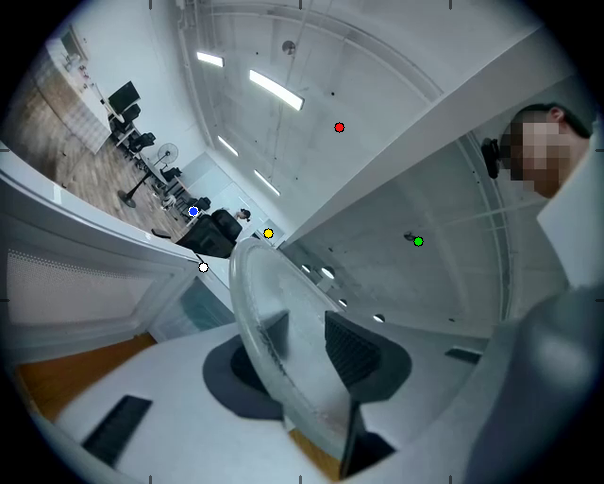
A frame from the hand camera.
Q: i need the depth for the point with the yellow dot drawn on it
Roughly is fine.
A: 4.8m or so.
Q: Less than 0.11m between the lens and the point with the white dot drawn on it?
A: No.
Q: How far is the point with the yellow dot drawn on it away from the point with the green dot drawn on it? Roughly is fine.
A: roughly 4.2m
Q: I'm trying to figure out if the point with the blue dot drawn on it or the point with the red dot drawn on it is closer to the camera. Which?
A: That's the point with the red dot drawn on it.
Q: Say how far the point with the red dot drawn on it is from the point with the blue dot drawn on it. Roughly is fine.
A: The distance is about 4.5m.
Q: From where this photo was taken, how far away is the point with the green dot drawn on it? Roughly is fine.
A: About 2.0m.
